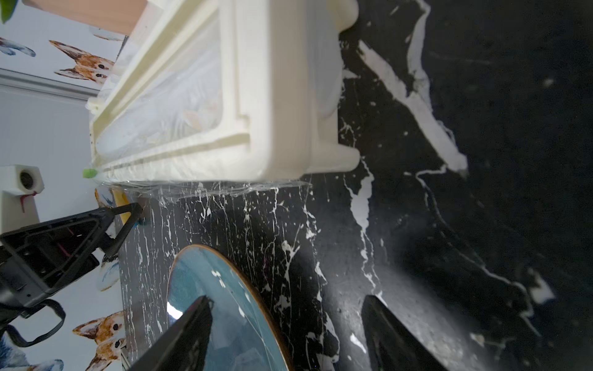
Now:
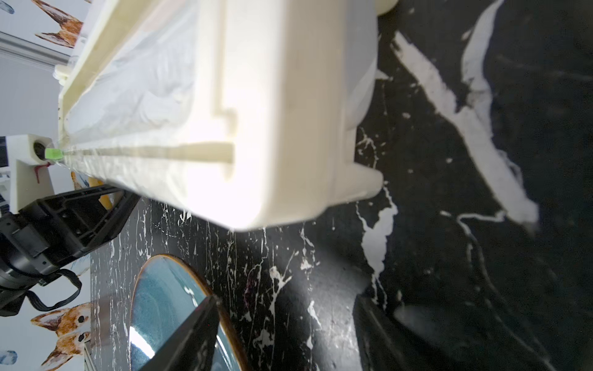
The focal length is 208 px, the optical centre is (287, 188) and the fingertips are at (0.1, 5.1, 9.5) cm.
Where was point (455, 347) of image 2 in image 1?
[424, 272]
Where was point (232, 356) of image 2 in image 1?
[261, 321]
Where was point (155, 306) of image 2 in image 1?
[187, 294]
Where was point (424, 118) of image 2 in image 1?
[385, 104]
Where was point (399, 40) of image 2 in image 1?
[362, 46]
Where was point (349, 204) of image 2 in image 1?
[338, 179]
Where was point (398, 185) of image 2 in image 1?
[372, 158]
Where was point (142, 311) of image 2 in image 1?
[177, 300]
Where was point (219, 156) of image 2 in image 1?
[241, 140]
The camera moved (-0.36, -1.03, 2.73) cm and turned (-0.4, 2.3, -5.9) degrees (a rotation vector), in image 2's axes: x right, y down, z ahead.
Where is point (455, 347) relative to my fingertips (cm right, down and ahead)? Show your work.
In image 1: (424, 272)
Lens distortion: small
Corrected for the turn = (424, 272) rotated by (0.4, -2.3, 5.9) degrees = (403, 281)
Disparity in y = 281 - 347 = -66 px
Pixels from centre = 281 - 188 = 93 px
Depth = (focal length * move down - pixels from centre * move ahead) / disparity = (208 * (-1.03) - 93 * 2.73) / (-66) = (-214.24 - 253.89) / (-66) = -468.13 / (-66) = 7.1 cm
Right of the camera ≈ 5.8 cm
Down from the camera ≈ 5.1 cm
From the fingertips = (right, down, depth) - fingertips = (5.8, 5.1, 7.1) - (0.1, 5.1, 9.5) = (5.7, 0.0, -2.4) cm
Between the fingers? no
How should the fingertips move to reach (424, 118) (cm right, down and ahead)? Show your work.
In image 1: (385, 104)
Lens distortion: small
Corrected for the turn = (385, 104) rotated by (0.4, -2.3, 5.9) degrees = (383, 114)
Disparity in x = 383 - 424 = -41 px
Pixels from centre = 383 - 287 = 96 px
Depth = (focal length * move right - pixels from centre * move ahead) / disparity = (208 * (-0.36) - 96 * 2.73) / (-41) = (-74.88 - 262.08) / (-41) = -336.96 / (-41) = 8.2 cm
Right of the camera ≈ 5.4 cm
Down from the camera ≈ -2.6 cm
From the fingertips = (right, down, depth) - fingertips = (5.4, -2.6, 8.2) - (0.1, 5.1, 9.5) = (5.3, -7.7, -1.3) cm
Between the fingers? no
